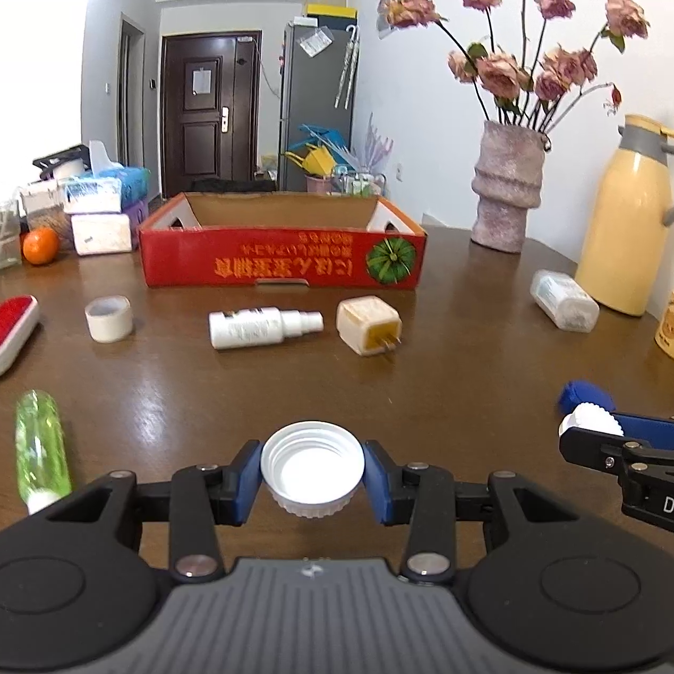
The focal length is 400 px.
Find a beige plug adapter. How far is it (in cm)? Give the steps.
Position in the image: (369, 325)
Endpoints: (337, 332), (400, 318)
Apparent size = √((400 - 337)² + (332 - 318)²) = 65 px
Real size ≈ 5.8 cm
Depth = focal length · real size / apparent size = 400 · 5.8 / 65 = 35.7 cm
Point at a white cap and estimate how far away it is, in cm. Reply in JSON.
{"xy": [312, 466], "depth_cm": 13.6}
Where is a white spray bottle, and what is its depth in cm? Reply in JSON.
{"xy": [258, 327], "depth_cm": 33.0}
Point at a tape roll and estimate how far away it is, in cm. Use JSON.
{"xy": [108, 318], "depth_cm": 32.8}
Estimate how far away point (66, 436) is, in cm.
23.3
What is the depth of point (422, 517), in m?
0.08
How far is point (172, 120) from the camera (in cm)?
394.6
